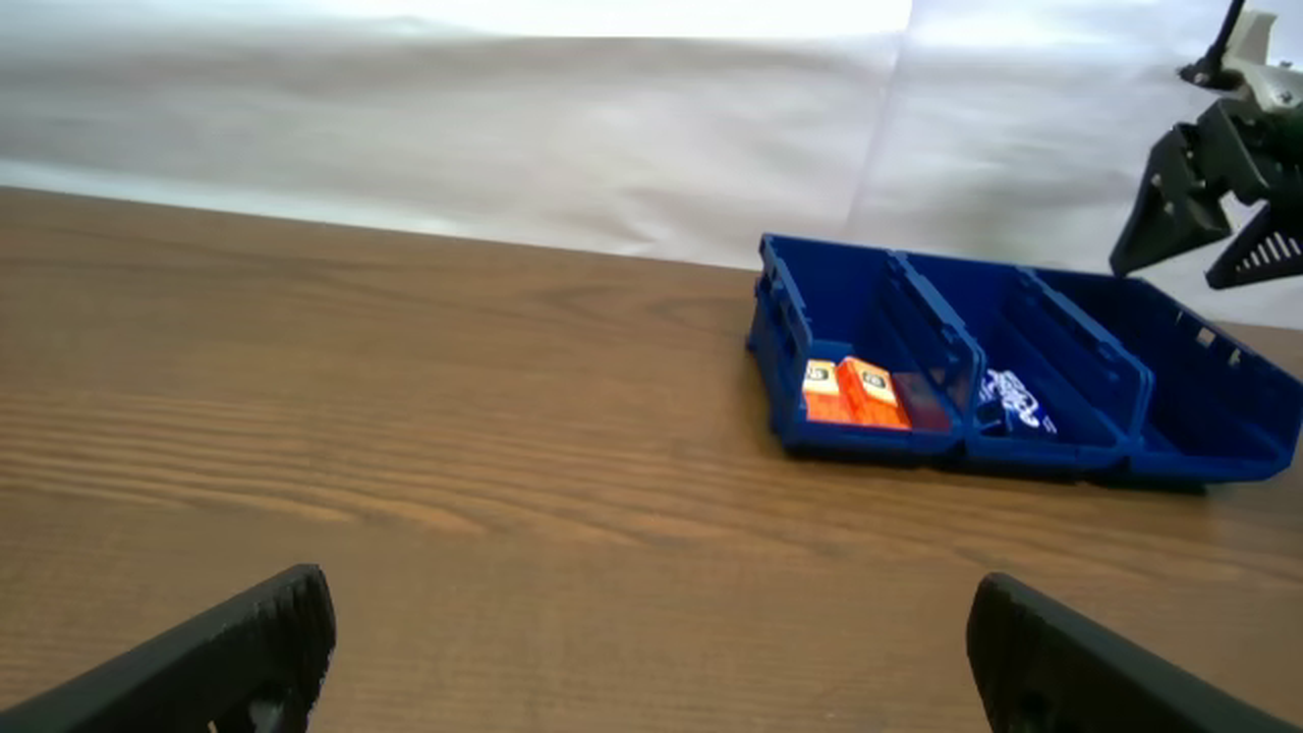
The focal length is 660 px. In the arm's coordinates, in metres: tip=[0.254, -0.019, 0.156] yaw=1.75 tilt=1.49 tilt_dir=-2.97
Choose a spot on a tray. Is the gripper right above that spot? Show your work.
Tray: pixel (1059, 436)
Spot straight below the gripper: below the picture
Error right in the picture ~ 0.277 m
Error up in the picture ~ 0.276 m
Picture right, in the arm's axes = (cos(yaw), sin(yaw)) = (cos(1.75), sin(1.75)) = (-0.178, 0.984)
Picture up, in the arm's axes = (-sin(yaw), cos(yaw)) = (-0.984, -0.178)
Move = error right * picture right + error up * picture up = 0.277 * (-0.178, 0.984) + 0.276 * (-0.984, -0.178) = (-0.321, 0.223) m
Goal = tip + move = (0.254, -0.019) + (-0.321, 0.223) = (-0.067, 0.204) m
Length of the move = sqrt((-0.321)**2 + 0.223**2) = 0.391 m
Lined up (within 0.02 m)? 0.391 >= 0.02, so no
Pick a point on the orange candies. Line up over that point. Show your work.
Orange candies: pixel (856, 393)
Spot straight below the gripper: below the picture
Error right in the picture ~ 0.143 m
Error up in the picture ~ 0.281 m
Picture right, in the arm's axes = (cos(yaw), sin(yaw)) = (cos(1.75), sin(1.75)) = (-0.178, 0.984)
Picture up, in the arm's axes = (-sin(yaw), cos(yaw)) = (-0.984, -0.178)
Move = error right * picture right + error up * picture up = 0.143 * (-0.178, 0.984) + 0.281 * (-0.984, -0.178) = (-0.302, 0.091) m
Goal = tip + move = (0.254, -0.019) + (-0.302, 0.091) = (-0.048, 0.072) m
Length of the move = sqrt((-0.302)**2 + 0.091**2) = 0.315 m
Lined up before the move (within 0.02 m)? 0.315 >= 0.02, so no
